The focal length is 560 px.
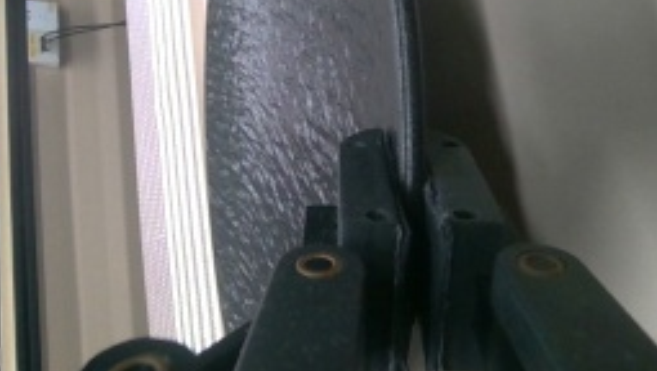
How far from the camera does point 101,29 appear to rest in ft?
5.03

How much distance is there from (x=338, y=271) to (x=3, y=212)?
1323mm

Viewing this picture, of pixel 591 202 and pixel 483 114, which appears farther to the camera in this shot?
pixel 483 114

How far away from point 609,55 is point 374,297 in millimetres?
69

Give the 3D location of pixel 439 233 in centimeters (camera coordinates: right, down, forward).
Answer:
(1.6, 0.7, 7.9)

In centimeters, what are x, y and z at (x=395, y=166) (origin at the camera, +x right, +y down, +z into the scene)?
(1.1, -0.3, 9.5)

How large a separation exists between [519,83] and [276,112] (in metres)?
0.10

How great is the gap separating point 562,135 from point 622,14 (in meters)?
0.03

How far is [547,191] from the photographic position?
4.81 inches

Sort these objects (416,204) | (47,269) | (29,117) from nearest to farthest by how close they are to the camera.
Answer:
(416,204), (29,117), (47,269)

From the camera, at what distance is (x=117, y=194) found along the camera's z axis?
1497 mm

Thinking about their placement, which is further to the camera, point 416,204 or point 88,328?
point 88,328

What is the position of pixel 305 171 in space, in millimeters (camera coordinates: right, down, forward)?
(-8, -5, 185)

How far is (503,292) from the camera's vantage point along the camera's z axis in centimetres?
7.0

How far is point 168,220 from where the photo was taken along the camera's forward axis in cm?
41.5

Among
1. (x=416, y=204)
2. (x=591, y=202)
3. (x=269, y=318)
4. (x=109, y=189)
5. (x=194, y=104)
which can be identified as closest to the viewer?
(x=269, y=318)

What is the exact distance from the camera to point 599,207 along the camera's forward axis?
11.2 cm

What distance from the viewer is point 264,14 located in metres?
0.20

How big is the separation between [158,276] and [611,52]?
1.330 feet

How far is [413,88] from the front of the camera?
3.50 inches

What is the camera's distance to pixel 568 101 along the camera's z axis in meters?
0.12

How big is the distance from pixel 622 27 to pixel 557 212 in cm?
4.0

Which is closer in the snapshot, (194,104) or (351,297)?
(351,297)
